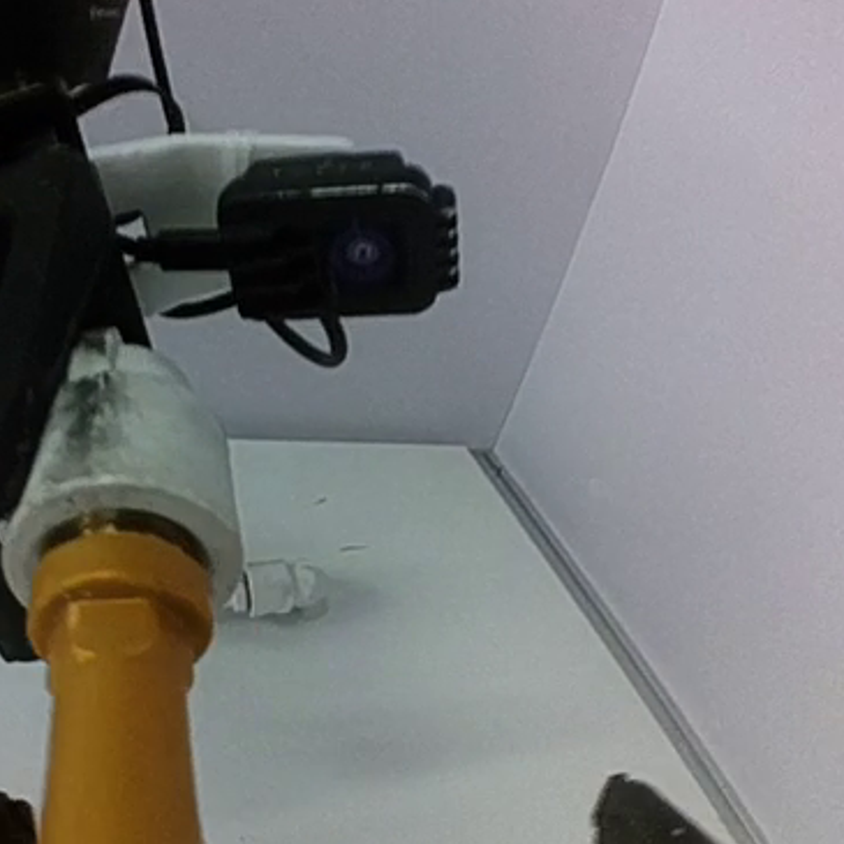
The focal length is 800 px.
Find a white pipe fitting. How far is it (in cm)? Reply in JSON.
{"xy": [123, 472], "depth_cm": 11.2}
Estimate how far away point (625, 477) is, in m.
0.68
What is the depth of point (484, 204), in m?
0.71
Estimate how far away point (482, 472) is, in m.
0.81
